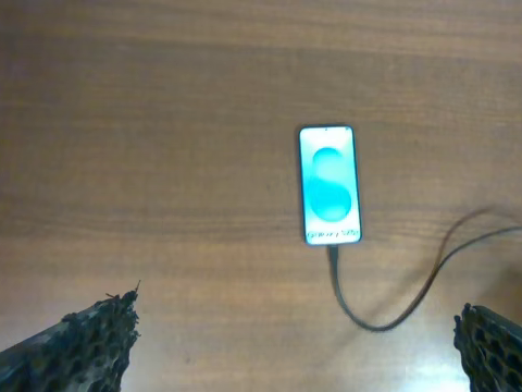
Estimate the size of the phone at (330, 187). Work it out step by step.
Physical size: about 16.2 cm
Edge pixels: (326, 125), (334, 243)
Size in the image = sqrt((334 - 326)^2 + (243 - 125)^2) = 118 px
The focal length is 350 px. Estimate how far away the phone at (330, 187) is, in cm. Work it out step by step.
Depth = focal length * physical size / size in the image = 350 * 16.2 / 118 = 48.1 cm
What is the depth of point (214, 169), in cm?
47.5
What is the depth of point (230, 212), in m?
0.469
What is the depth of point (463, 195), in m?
0.500
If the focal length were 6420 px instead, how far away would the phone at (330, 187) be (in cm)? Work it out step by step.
Depth = focal length * physical size / size in the image = 6420 * 16.2 / 118 = 881.4 cm
